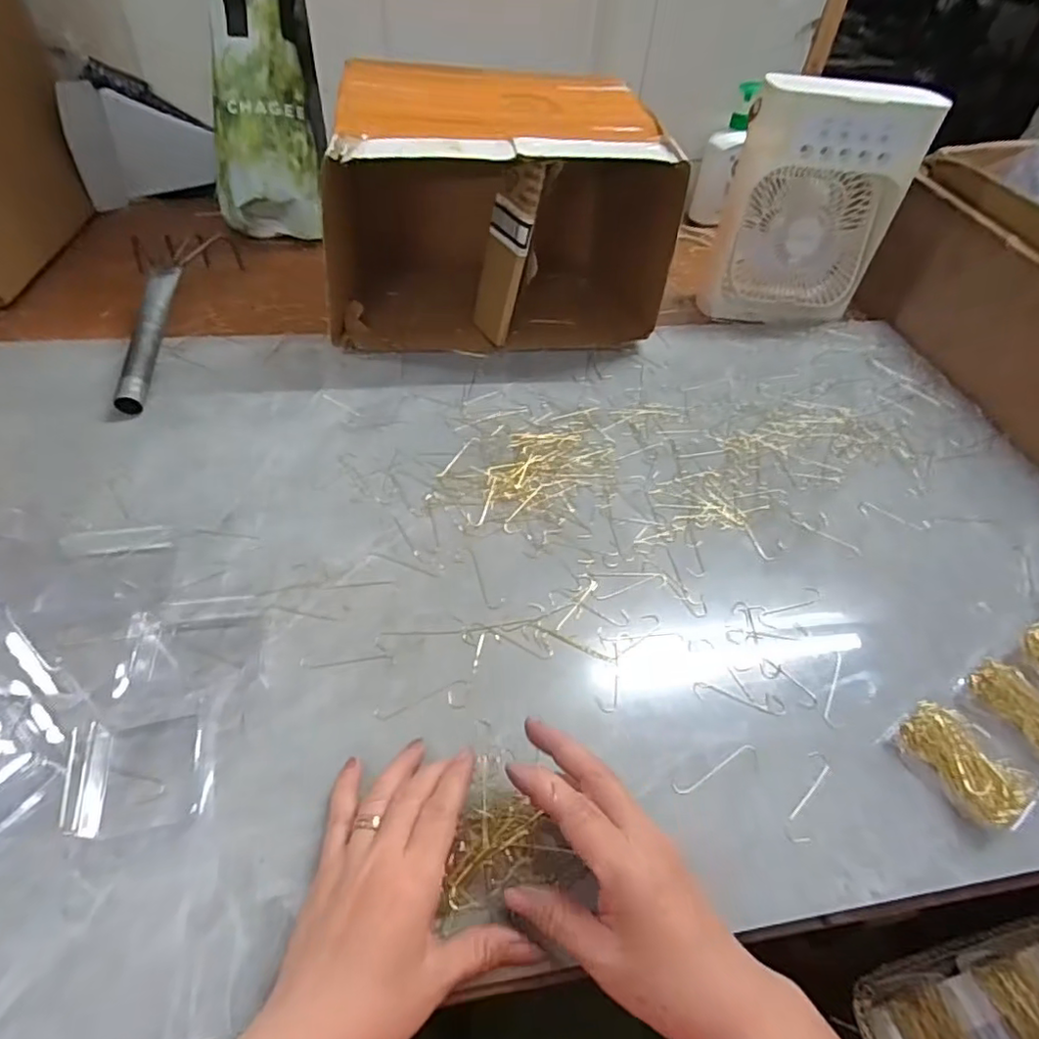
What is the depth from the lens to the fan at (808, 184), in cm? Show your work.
Edge pixels: (859, 81), (787, 322)
Actual size parallel to the image plane ≈ 30.6 cm
Apparent size = sqrt((859 - 787)^2 + (322 - 81)^2) = 252 px
Focal length ≈ 600 px
Distance = focal length * actual size / apparent size = 600 * 30.6 / 252 = 72.9 cm
